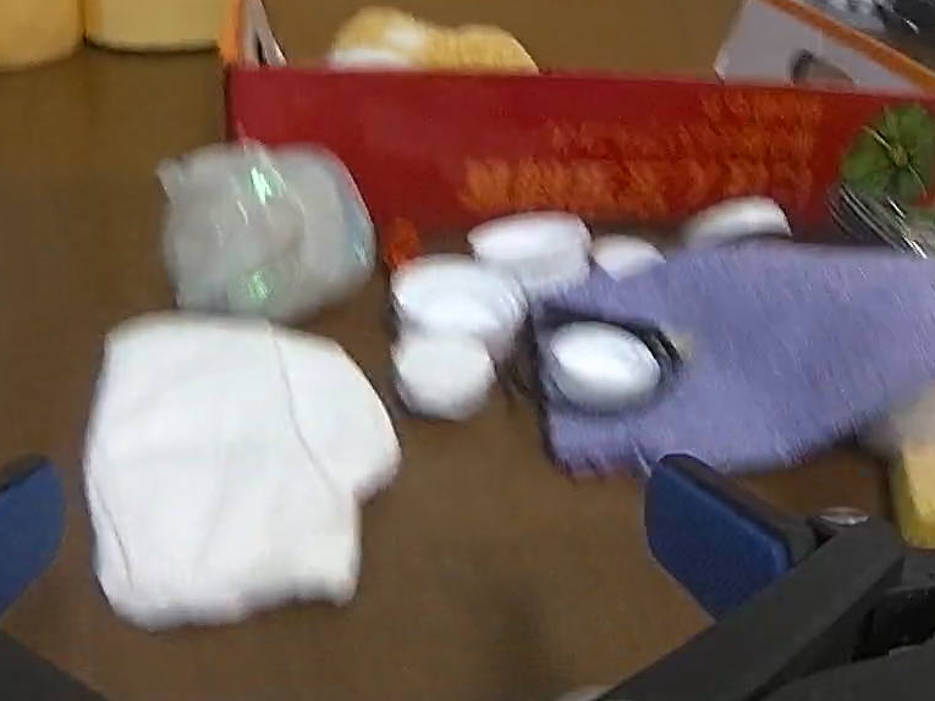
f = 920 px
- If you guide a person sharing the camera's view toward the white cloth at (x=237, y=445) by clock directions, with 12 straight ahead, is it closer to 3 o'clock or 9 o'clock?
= 9 o'clock
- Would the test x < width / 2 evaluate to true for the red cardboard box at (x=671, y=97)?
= no
